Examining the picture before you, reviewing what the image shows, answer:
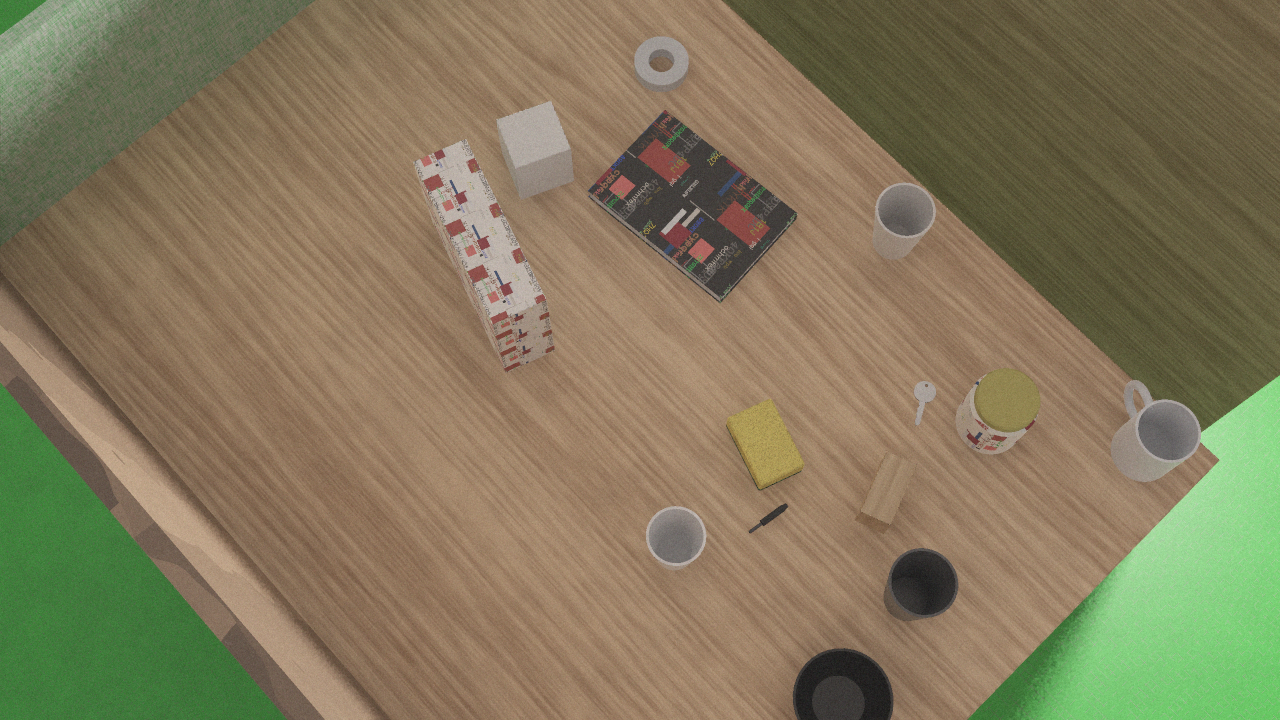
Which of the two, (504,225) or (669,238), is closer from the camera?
(504,225)

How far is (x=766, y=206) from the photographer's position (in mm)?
1839

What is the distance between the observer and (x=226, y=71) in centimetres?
191.3

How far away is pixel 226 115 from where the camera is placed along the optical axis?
189.5 centimetres

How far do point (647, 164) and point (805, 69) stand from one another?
0.92 metres

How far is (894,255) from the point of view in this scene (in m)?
1.82

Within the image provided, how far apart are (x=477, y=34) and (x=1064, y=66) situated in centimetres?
78.6

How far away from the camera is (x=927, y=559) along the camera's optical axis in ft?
5.41

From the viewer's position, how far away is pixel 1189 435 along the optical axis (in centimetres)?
170.7

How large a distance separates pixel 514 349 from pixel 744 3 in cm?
118.1

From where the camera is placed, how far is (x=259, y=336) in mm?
1808

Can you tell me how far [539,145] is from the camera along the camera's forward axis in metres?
1.78

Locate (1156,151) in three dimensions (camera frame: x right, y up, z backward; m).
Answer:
(0.684, 0.276, -2.031)

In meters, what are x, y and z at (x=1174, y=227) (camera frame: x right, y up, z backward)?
(0.740, 0.184, -2.124)

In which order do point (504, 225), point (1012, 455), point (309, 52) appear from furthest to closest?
1. point (309, 52)
2. point (1012, 455)
3. point (504, 225)

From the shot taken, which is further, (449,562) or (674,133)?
(674,133)

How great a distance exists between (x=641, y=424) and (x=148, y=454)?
54.5 cm
